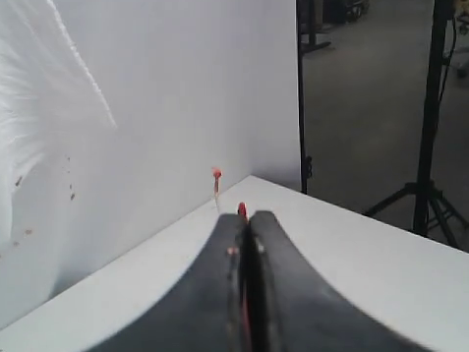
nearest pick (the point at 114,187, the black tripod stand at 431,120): point at 114,187
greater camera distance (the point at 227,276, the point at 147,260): point at 147,260
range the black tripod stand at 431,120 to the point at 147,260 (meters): 1.007
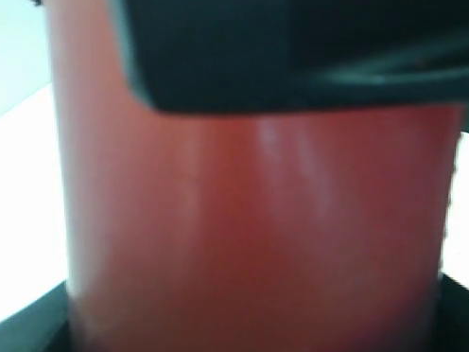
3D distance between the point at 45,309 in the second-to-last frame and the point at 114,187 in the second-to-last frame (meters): 0.188
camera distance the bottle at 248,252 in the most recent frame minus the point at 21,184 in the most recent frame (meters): -0.476
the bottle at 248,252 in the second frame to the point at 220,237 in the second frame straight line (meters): 0.005
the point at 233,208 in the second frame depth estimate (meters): 0.064
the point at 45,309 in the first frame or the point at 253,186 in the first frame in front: point at 45,309 in the first frame
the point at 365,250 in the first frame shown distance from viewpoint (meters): 0.743
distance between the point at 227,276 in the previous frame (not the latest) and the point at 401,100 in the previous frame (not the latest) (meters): 3.294
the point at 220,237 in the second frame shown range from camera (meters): 0.066
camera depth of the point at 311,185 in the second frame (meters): 0.064
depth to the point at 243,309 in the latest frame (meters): 0.069
